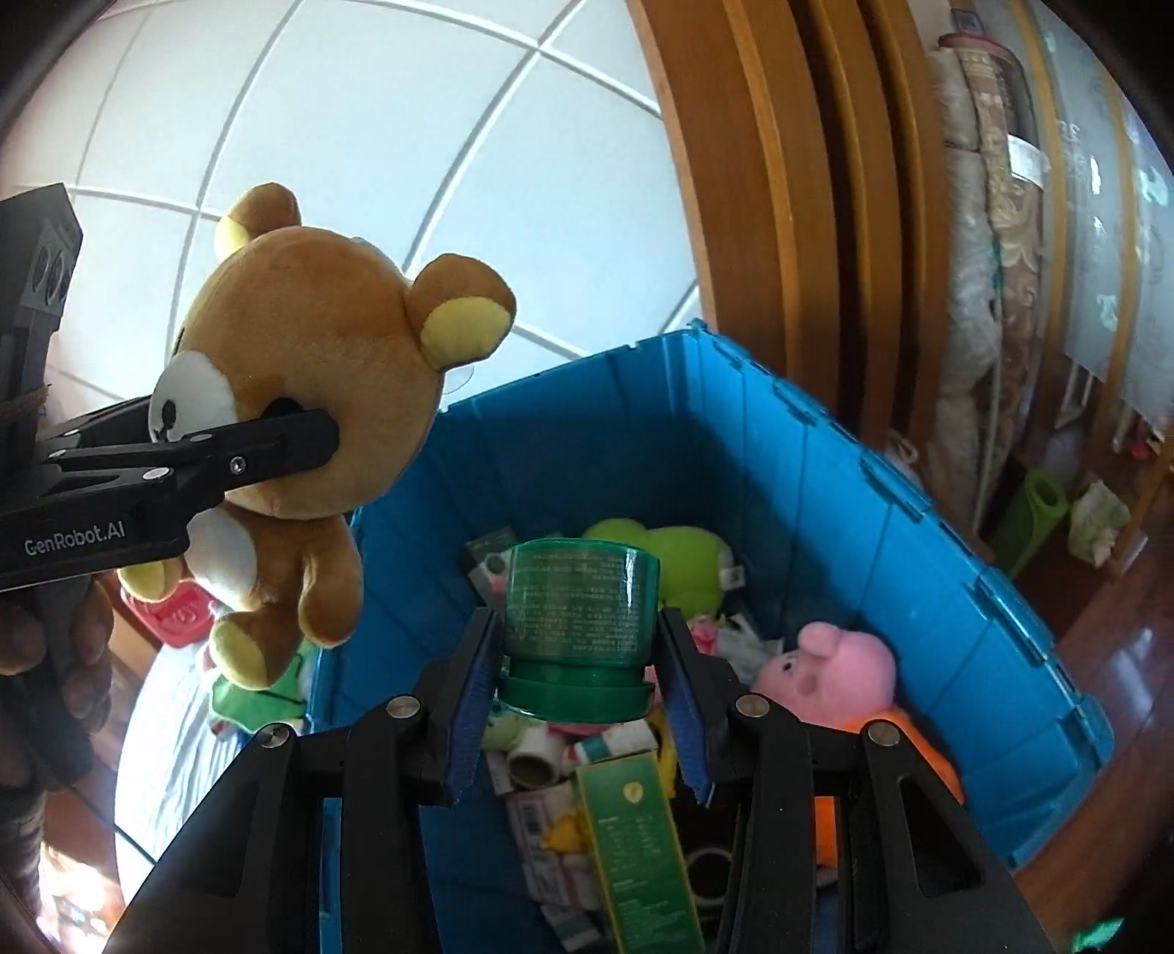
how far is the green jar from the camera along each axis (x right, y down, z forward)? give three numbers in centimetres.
(-0.1, 2.2, 9.8)

